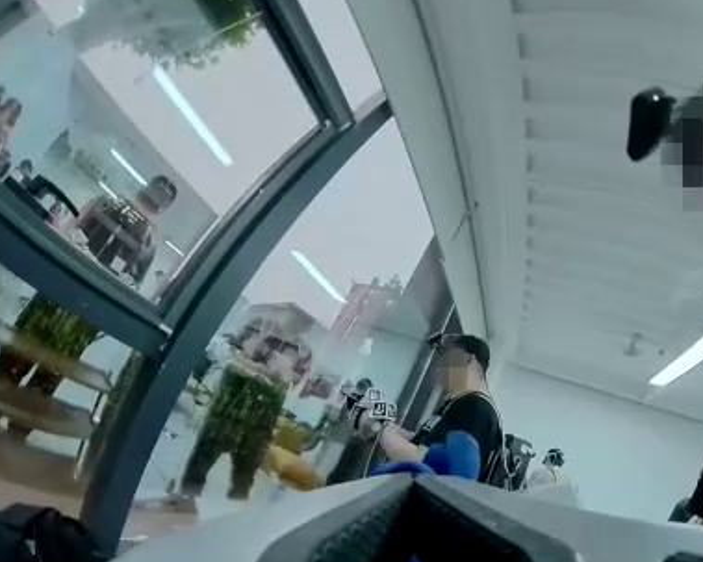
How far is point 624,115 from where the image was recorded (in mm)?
1014

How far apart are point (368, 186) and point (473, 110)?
29.74 inches

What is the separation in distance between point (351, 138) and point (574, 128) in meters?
1.34

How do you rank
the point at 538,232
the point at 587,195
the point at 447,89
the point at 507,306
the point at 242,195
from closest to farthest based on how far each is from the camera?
the point at 242,195 < the point at 447,89 < the point at 587,195 < the point at 538,232 < the point at 507,306

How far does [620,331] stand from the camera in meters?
1.89

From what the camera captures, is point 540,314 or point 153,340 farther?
point 540,314

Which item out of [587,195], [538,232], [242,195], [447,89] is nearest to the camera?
[242,195]

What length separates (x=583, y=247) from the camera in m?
1.70

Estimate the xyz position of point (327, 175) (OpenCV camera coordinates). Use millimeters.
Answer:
(-77, -321, 863)

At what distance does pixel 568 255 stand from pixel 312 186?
2.04m

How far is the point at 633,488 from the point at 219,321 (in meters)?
4.10

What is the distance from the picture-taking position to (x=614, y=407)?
225.2cm

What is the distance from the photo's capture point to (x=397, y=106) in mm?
1022

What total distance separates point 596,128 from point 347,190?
144.7 cm

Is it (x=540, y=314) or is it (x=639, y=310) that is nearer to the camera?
(x=639, y=310)

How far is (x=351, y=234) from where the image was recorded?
1.10m

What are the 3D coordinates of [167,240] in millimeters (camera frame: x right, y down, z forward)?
(-427, -107, 630)

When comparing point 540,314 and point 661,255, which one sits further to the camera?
point 540,314

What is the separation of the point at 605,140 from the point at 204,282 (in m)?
1.99

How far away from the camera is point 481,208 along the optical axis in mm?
1718

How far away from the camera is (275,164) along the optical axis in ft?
2.62

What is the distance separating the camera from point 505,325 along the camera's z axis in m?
2.63

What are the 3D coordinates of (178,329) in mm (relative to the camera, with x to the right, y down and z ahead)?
(-398, 95, 609)
